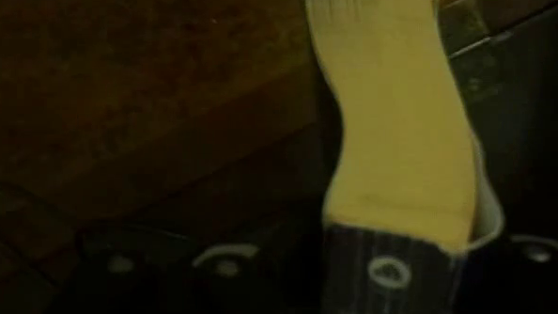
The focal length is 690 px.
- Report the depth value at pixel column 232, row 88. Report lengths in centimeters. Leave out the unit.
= 44.8
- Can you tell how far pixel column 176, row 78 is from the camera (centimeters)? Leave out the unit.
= 44.0
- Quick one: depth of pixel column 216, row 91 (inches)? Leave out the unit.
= 17.6
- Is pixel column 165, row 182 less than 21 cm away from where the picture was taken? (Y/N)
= N
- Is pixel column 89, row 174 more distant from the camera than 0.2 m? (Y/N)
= Y
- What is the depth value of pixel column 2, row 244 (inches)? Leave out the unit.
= 17.6
